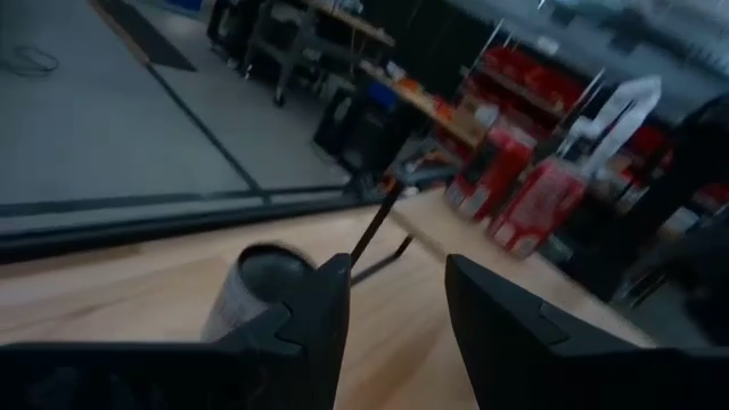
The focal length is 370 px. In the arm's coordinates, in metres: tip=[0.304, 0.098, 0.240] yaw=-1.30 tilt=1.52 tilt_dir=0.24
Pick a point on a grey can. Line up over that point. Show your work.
Grey can: at (262, 289)
Going straight down, the gripper lands: below the picture
Error right in the picture ≈ -0.027 m
Error up in the picture ≈ 0.074 m
Picture right, in the arm's axes = (cos(yaw), sin(yaw)) = (cos(-1.30), sin(-1.30)) = (0.267, -0.964)
Picture up, in the arm's axes = (-sin(yaw), cos(yaw)) = (0.964, 0.267)
Move = error right × picture right + error up × picture up = -0.027 × (0.267, -0.964) + 0.074 × (0.964, 0.267) = (0.064, 0.046) m
Goal = tip + move = (0.304, 0.098) + (0.064, 0.046) = (0.368, 0.144) m
Distance to move = √(0.064² + 0.046²) = 0.079 m
Lined up already (within 0.02 m)? 0.079 ≥ 0.02, so no
